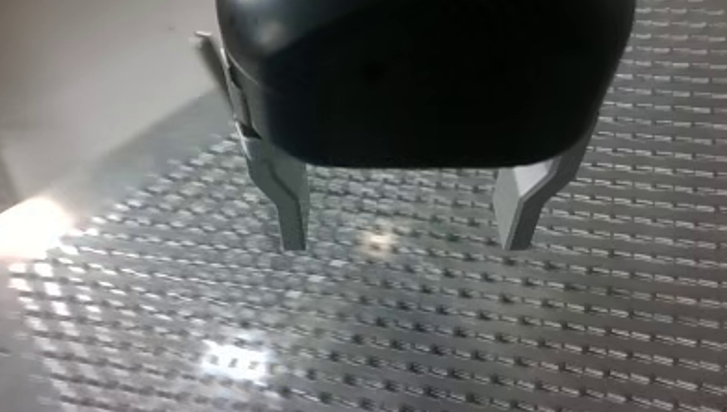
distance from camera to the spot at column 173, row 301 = 42.5 centimeters
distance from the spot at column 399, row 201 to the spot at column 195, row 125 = 19.7 centimeters
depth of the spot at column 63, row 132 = 140.4 centimeters
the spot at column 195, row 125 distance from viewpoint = 49.6 centimeters
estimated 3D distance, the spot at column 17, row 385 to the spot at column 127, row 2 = 142.3 centimeters
